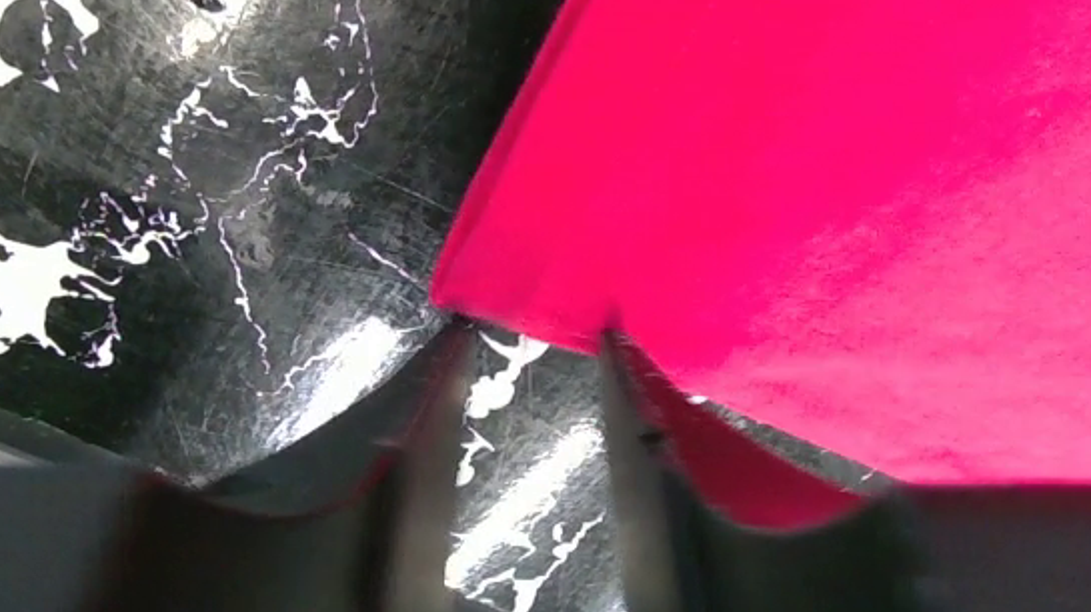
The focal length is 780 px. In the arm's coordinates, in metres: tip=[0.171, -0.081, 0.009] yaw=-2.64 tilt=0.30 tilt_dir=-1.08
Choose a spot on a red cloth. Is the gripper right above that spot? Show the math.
Red cloth: at (841, 139)
Spot straight below the gripper: (533, 349)
Offset right in the picture ~ 0.050 m
Offset up in the picture ~ 0.045 m
Picture right, in the arm's axes = (cos(yaw), sin(yaw)) = (cos(-2.64), sin(-2.64)) = (-0.877, -0.481)
Picture up, in the arm's axes = (-sin(yaw), cos(yaw)) = (0.481, -0.877)
Move = offset right * picture right + offset up * picture up = 0.050 * (-0.877, -0.481) + 0.045 * (0.481, -0.877) = (-0.022, -0.064) m
New position = tip + move = (0.171, -0.081) + (-0.022, -0.064) = (0.149, -0.145) m
Length of the move = sqrt((-0.022)**2 + (-0.064)**2) = 0.068 m
Lined up (within 0.02 m)? 0.068 >= 0.02, so no
